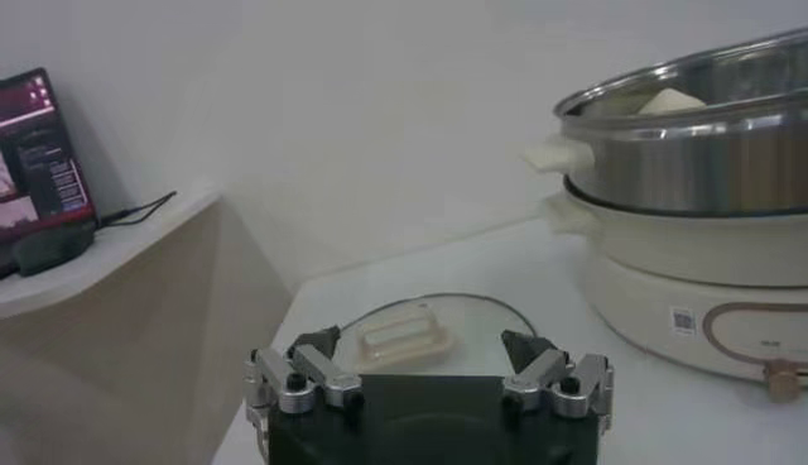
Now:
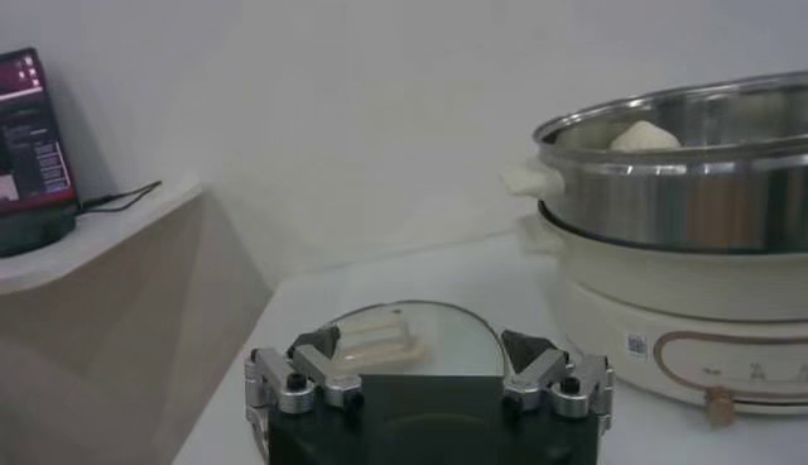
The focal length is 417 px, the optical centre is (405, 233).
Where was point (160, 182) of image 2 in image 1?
[175, 192]
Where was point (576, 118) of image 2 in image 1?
[598, 91]
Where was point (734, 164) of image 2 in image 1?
[780, 117]
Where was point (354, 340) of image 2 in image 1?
[380, 337]
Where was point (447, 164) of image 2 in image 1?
[462, 152]
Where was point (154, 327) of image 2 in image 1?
[179, 338]
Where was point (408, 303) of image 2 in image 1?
[434, 297]
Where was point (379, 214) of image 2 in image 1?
[395, 208]
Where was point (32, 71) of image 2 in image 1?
[43, 91]
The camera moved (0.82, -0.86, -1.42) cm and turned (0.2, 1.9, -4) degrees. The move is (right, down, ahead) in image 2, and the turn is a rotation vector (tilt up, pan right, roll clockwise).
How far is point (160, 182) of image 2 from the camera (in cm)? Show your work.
In image 1: (175, 192)
Lens distortion: small
With the camera's turn undone = (175, 192) rotated by (-0.2, -1.9, 4) degrees = (160, 176)
Shift in y = 176 − 182 = -6 px, too small to triangulate
Depth ≈ 71.1 cm
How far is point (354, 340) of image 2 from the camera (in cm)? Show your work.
In image 1: (380, 337)
Lens distortion: small
With the camera's turn undone = (380, 337) rotated by (-0.2, -1.9, 4) degrees = (359, 336)
Shift in x = 359 − 354 = 5 px, too small to triangulate
Depth ≈ 45.6 cm
